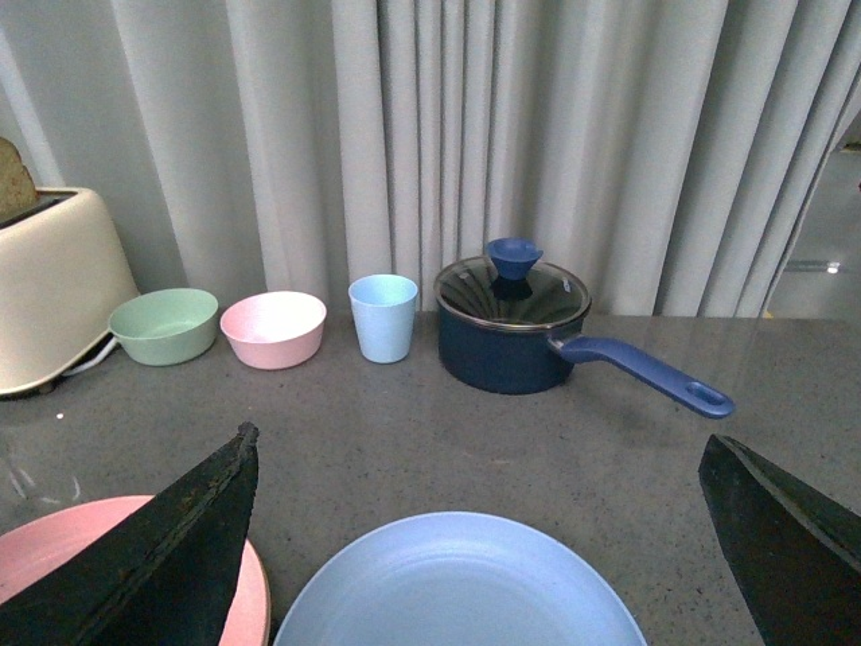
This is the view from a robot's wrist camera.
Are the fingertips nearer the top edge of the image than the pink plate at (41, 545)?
Yes
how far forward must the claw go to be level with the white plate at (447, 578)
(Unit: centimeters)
16 cm
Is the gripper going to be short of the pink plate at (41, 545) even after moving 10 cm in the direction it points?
Yes
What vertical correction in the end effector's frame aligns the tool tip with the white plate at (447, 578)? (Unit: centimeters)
Down 27 cm
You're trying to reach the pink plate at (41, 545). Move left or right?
Left
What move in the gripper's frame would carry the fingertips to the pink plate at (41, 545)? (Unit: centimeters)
Left 28 cm, then down 25 cm, then forward 17 cm
